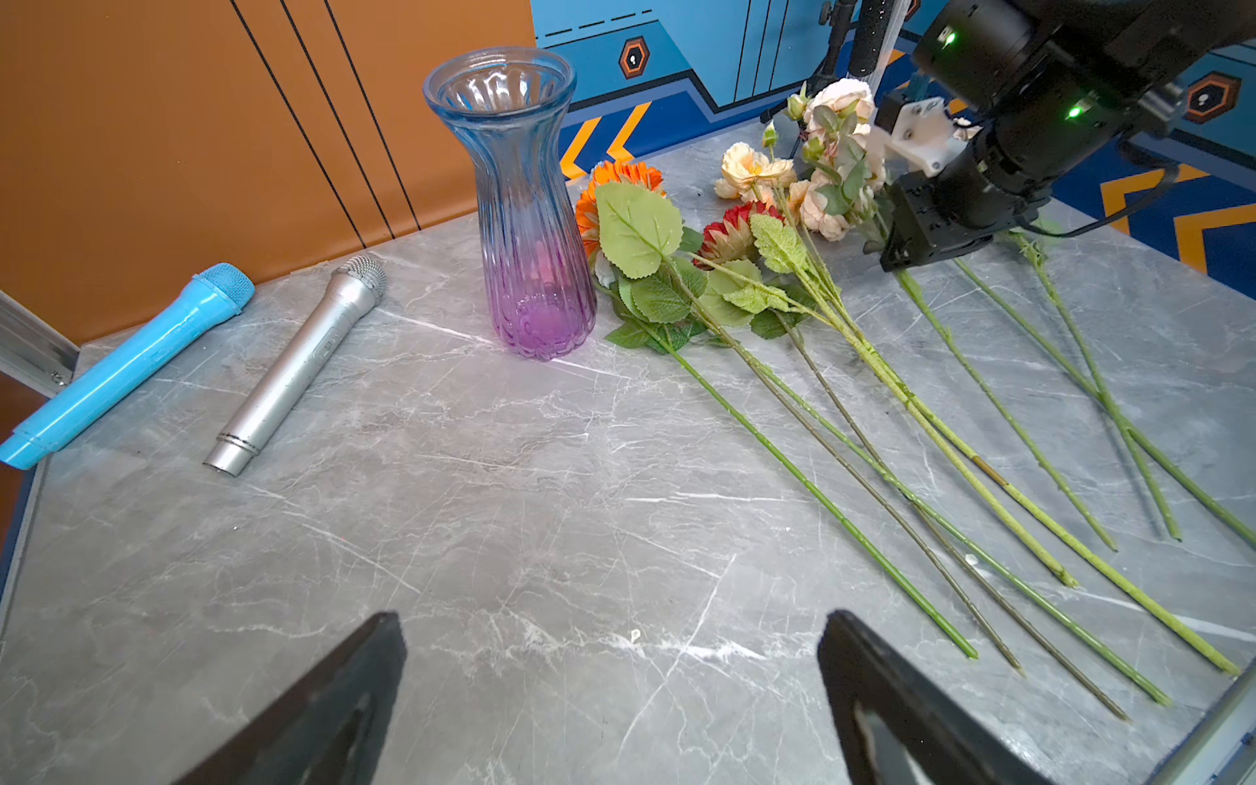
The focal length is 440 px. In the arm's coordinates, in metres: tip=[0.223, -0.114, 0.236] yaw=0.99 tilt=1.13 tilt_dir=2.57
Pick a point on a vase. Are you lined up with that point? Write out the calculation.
Vase: at (499, 93)
Spot straight below the gripper: (623, 707)
Error right in the picture ≈ -0.082 m
Error up in the picture ≈ 0.333 m
Picture right, in the arm's axes = (cos(yaw), sin(yaw)) = (cos(0.99), sin(0.99)) = (0.549, 0.836)
Picture up, in the arm's axes = (-sin(yaw), cos(yaw)) = (-0.836, 0.549)
Move = error right × picture right + error up × picture up = -0.082 × (0.549, 0.836) + 0.333 × (-0.836, 0.549) = (-0.323, 0.114) m
New position = tip + move = (0.223, -0.114) + (-0.323, 0.114) = (-0.100, 0.000) m
Distance to move = √((-0.323)² + 0.114²) = 0.343 m
Lined up (within 0.02 m)? 0.343 ≥ 0.02, so no
